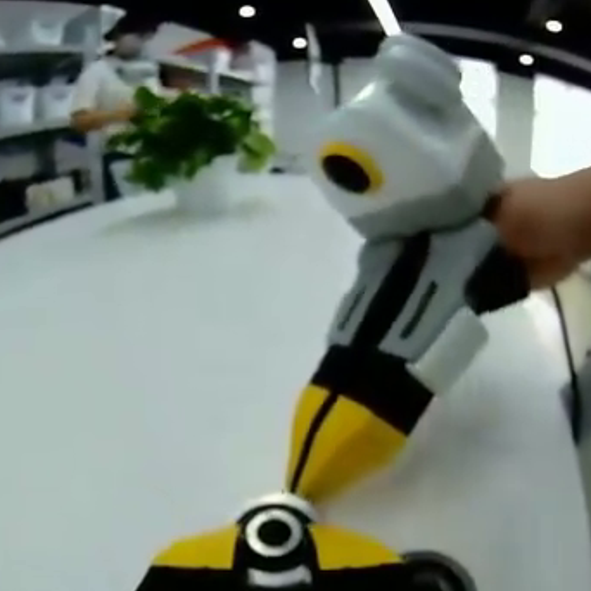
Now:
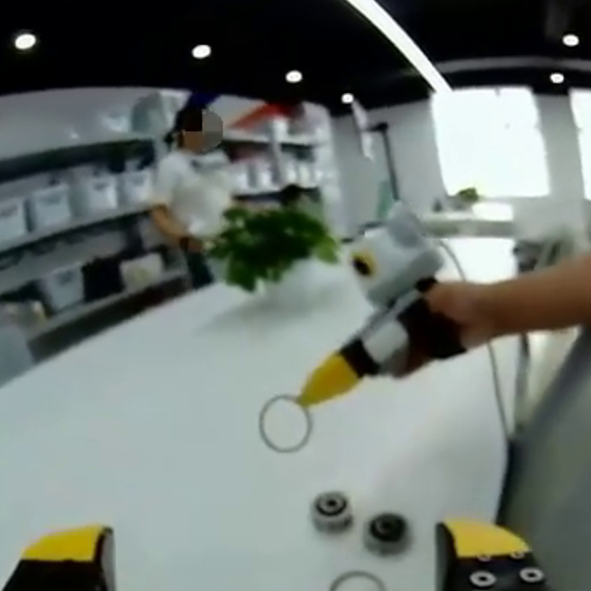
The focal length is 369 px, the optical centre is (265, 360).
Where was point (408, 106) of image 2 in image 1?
[360, 60]
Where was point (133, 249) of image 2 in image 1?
[45, 173]
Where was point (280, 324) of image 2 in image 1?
[189, 228]
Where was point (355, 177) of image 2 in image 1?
[291, 119]
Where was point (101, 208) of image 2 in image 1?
[15, 122]
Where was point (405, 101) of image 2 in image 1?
[357, 55]
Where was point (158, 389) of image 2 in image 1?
[8, 301]
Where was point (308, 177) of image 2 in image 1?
hidden
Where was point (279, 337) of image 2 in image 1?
[184, 240]
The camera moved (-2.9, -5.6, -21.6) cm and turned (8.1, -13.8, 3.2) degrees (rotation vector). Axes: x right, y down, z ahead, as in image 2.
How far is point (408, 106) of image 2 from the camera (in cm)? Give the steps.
In image 1: (360, 60)
Lens distortion: too large to triangulate
Depth by eye ≈ 397.7 cm
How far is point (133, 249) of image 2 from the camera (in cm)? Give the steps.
In image 1: (45, 173)
Lens distortion: too large to triangulate
Depth by eye ≈ 282.7 cm
